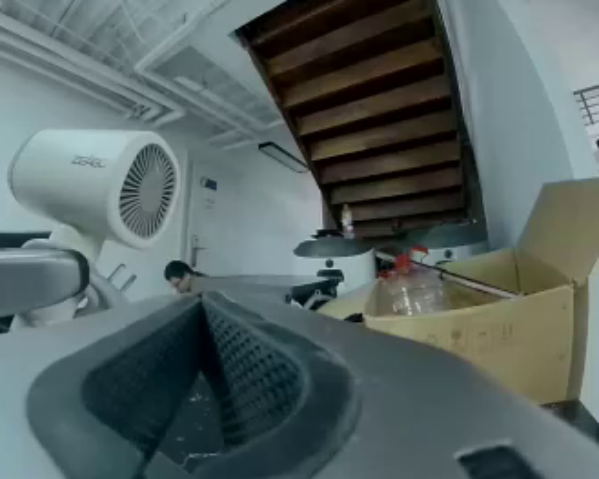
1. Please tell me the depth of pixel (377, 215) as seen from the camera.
Roughly 2.74 m from the viewpoint.
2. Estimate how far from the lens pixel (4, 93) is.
Roughly 1.07 m from the viewpoint.
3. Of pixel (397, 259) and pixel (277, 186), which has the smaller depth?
Pixel (397, 259) sits closer.
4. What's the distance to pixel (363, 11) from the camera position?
It's roughly 1.37 m from the lens.
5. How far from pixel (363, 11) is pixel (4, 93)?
Looks like 2.69 m.
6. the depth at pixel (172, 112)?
Somewhere near 2.14 m.
